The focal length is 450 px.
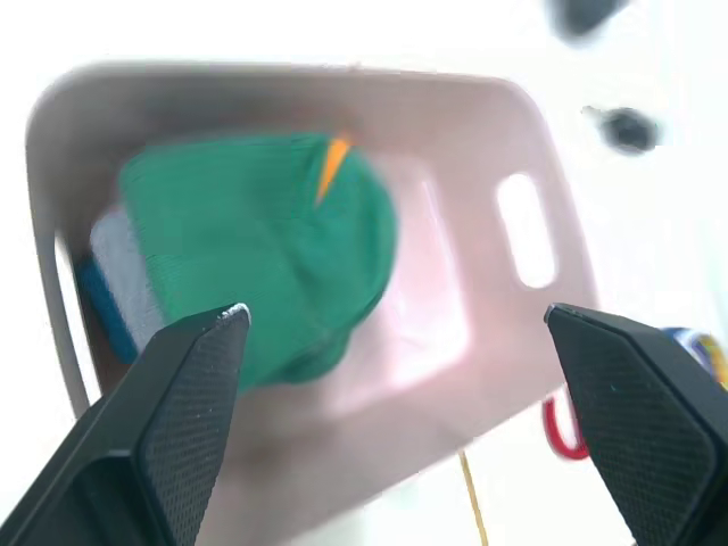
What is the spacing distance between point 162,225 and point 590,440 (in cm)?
13.7

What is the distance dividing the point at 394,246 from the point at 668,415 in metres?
0.15

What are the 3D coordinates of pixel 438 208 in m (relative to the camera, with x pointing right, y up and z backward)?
(0.051, 0.043, -0.302)

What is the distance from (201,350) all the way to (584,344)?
0.236 ft

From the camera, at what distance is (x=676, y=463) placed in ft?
0.20

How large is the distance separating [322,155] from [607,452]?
145 mm

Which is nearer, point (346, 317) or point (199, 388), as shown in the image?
point (199, 388)

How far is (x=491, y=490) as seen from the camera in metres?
0.31

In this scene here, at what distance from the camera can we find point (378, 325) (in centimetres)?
27.5

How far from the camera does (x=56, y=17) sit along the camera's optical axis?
0.679 feet

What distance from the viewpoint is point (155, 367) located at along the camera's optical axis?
6.7 cm

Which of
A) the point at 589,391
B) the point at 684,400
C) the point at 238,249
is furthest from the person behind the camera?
the point at 238,249

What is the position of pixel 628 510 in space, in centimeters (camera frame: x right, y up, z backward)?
(4.5, -4.0, -7.4)

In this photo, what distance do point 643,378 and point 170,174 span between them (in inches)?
5.75

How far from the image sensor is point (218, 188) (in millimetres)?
161

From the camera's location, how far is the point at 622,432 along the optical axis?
0.07m

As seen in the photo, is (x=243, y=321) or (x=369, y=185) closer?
(x=243, y=321)

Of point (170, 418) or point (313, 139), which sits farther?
point (313, 139)

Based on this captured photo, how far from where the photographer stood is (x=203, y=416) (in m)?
0.07

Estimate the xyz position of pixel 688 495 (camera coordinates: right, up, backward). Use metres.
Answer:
(0.045, -0.031, -0.061)

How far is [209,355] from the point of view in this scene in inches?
3.05

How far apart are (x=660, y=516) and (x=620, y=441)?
0.040ft

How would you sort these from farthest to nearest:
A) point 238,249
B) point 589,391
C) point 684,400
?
1. point 238,249
2. point 589,391
3. point 684,400
